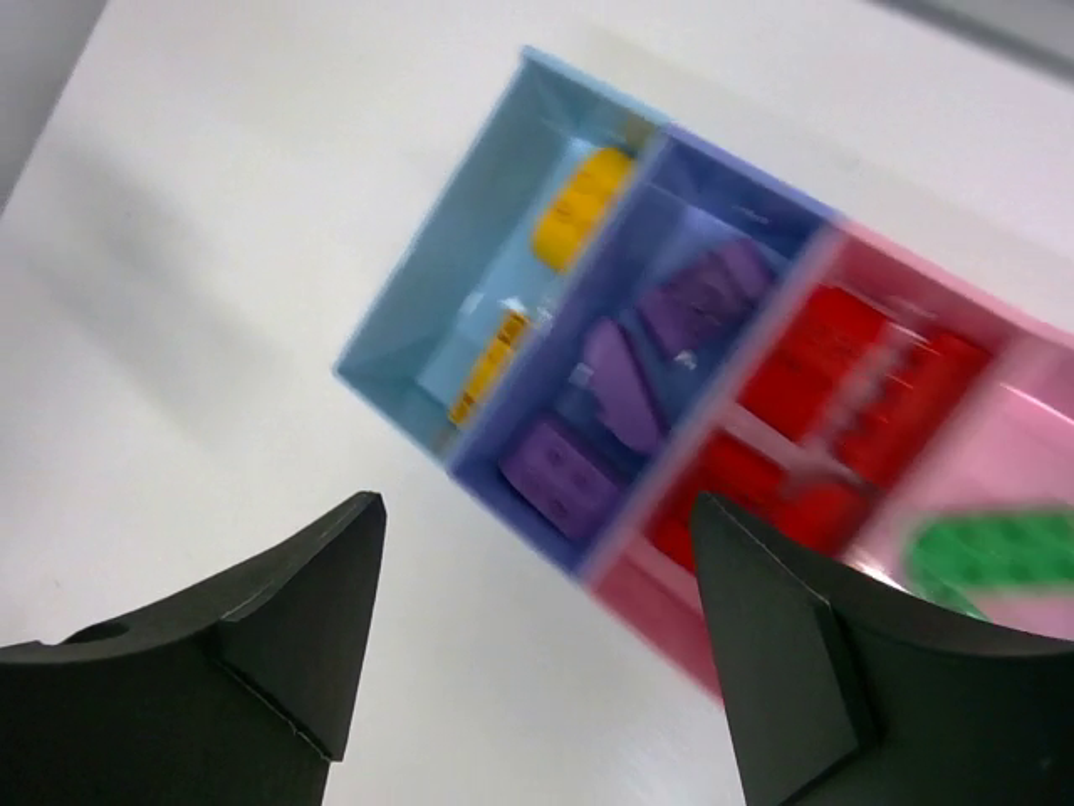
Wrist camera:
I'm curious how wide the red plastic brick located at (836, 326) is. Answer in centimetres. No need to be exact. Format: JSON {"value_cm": 3}
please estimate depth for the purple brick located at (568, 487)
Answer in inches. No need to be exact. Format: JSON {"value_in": 12}
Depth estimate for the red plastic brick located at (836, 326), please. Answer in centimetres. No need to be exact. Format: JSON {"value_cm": 27}
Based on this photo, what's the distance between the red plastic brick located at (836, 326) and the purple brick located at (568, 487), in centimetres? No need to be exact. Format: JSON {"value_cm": 13}
